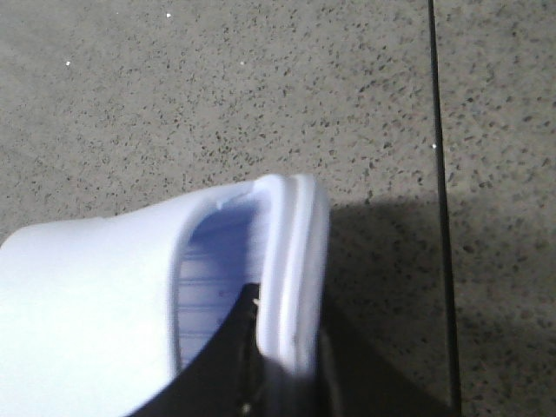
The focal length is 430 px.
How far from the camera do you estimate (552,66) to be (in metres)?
0.155

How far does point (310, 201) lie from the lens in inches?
4.03

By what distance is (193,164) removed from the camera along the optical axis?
0.792ft

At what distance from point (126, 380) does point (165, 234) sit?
0.038m

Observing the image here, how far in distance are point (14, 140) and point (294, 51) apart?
289 millimetres

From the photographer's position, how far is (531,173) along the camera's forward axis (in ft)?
0.477

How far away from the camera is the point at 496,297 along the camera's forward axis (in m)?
0.137

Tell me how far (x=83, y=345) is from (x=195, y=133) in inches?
6.11

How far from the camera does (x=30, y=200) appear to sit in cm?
32.8

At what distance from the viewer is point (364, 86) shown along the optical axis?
197mm

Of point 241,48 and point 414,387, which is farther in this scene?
point 241,48

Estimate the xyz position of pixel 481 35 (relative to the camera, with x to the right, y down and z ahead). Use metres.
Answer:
(0.084, -0.066, 0.175)

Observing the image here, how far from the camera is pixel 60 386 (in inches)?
4.65

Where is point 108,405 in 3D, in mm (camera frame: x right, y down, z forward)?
(-43, 54, 112)

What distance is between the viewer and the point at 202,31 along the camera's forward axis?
288mm

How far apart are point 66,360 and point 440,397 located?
0.112 m

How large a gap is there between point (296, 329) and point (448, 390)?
76mm

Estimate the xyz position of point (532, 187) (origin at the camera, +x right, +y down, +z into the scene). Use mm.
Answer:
(85, -4, 144)

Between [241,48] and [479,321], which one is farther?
[241,48]

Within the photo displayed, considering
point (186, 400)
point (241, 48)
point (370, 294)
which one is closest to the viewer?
point (186, 400)

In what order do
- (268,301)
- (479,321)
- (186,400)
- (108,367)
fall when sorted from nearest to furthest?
(186,400)
(268,301)
(108,367)
(479,321)

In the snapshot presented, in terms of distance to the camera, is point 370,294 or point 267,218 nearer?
point 267,218

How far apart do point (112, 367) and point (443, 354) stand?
0.100m
